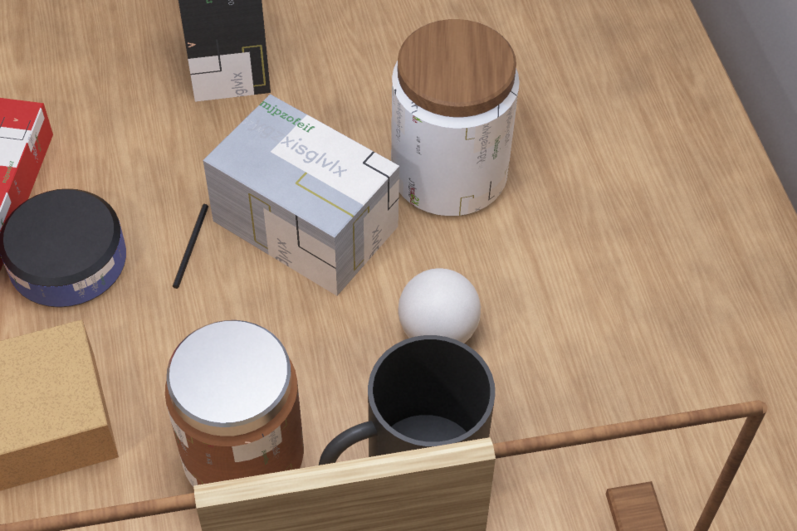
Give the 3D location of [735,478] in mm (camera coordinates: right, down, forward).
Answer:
(222, 140, 890)

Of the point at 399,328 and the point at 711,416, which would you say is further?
the point at 399,328

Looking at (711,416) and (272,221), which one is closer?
(711,416)

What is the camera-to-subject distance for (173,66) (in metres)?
1.091

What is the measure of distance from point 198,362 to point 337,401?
14.1 centimetres

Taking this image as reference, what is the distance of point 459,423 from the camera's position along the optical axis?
0.902 meters

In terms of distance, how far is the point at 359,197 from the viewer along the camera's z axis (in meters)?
0.926

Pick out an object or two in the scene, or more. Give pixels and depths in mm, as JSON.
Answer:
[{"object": "box", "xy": [303, 193], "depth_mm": 927}]

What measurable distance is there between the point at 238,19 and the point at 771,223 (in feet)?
1.394

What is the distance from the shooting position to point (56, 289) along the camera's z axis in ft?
3.068

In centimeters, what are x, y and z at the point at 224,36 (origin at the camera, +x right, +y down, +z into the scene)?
(-13.1, -17.2, 101.7)

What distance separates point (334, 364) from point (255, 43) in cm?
26.3

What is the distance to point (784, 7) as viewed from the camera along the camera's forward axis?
1.130 meters

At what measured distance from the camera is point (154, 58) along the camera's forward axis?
109.6cm

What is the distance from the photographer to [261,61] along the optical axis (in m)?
1.045

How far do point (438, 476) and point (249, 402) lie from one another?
0.692 feet

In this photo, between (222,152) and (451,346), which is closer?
(451,346)

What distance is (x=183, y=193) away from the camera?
1.018 m
